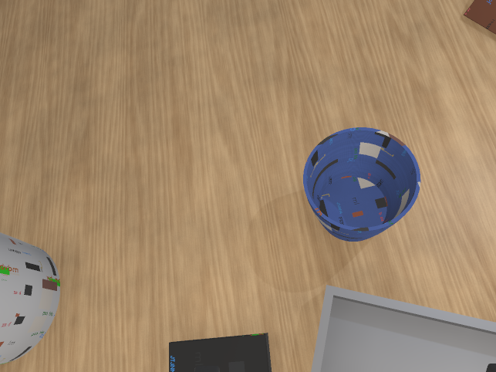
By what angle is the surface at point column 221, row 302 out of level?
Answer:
approximately 0 deg
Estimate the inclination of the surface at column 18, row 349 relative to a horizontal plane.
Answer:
approximately 84 deg
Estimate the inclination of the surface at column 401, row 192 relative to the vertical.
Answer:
approximately 7 deg
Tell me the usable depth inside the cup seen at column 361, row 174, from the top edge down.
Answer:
approximately 6.6 centimetres
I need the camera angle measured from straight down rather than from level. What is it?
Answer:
approximately 26 deg
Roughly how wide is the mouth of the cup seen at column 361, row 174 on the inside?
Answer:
approximately 7.3 centimetres
